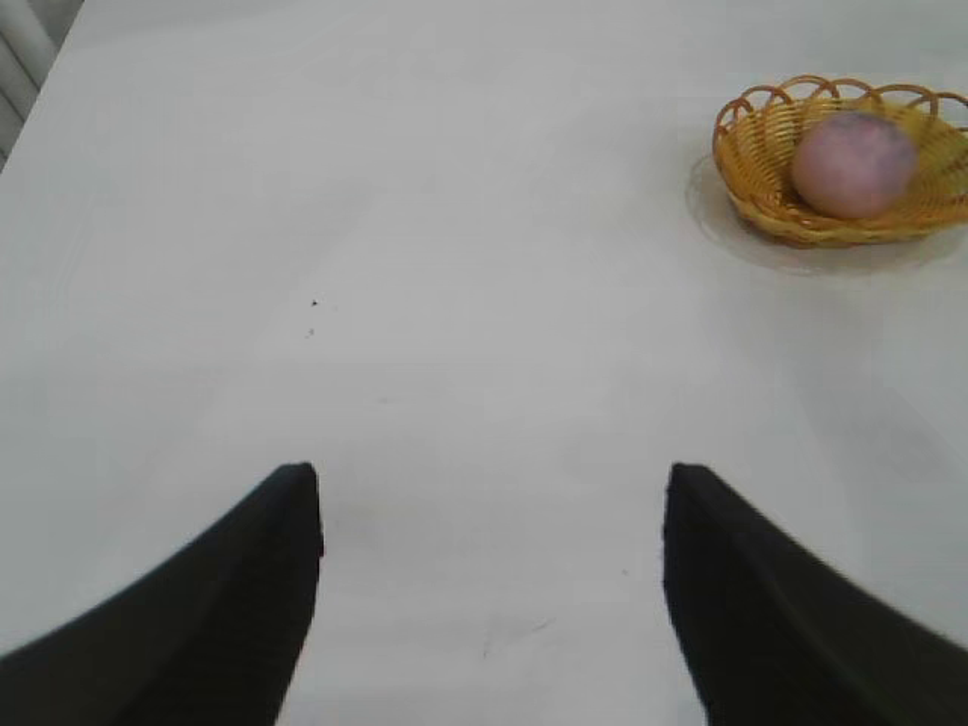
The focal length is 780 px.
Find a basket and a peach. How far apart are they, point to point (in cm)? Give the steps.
Basket: pixel (757, 168), depth: about 42.6 cm
Peach: pixel (855, 165), depth: about 38.4 cm
Offset in the image plane: about 3.4 cm
Depth offset = 42.6 - 38.4 = 4.2 cm
Distance = sqrt(offset in the image plane^2 + depth offset^2) = sqrt(3.4^2 + 4.2^2) = 5.4 cm
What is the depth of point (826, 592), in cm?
8.6
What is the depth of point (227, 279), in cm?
37.6
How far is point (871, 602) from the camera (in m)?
0.084
